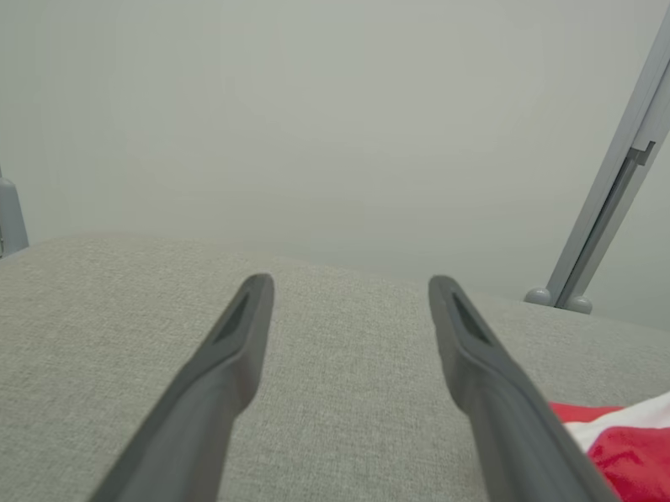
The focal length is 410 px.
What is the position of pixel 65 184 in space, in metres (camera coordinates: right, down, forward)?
(-0.490, -0.122, 0.786)

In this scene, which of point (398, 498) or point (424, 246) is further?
point (424, 246)

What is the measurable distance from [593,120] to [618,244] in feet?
0.669

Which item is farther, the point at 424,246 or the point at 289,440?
the point at 424,246

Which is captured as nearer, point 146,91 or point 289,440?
point 289,440

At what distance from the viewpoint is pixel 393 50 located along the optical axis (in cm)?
57.2

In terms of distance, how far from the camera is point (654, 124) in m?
0.544

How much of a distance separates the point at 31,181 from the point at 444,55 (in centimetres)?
76.6

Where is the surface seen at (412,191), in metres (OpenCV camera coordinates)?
(0.124, -0.095, 0.648)

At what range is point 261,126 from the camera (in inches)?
25.91

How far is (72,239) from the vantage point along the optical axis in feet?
1.385

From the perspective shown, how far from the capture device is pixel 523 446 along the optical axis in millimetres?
61

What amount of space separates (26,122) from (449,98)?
71.6cm

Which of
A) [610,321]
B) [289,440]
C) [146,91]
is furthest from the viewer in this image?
[146,91]

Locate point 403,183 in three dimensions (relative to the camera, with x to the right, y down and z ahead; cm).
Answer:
(10.9, -10.6, 64.6)

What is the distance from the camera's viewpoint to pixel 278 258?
0.415 metres

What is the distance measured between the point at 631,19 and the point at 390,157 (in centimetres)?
35.6

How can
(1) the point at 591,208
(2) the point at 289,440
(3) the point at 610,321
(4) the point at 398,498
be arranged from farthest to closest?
(1) the point at 591,208 → (3) the point at 610,321 → (2) the point at 289,440 → (4) the point at 398,498

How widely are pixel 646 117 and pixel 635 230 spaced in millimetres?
172

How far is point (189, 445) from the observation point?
0.063 metres

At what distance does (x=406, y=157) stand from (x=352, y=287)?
12.71 inches

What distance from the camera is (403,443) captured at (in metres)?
0.220

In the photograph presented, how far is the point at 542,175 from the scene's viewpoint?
0.599 meters
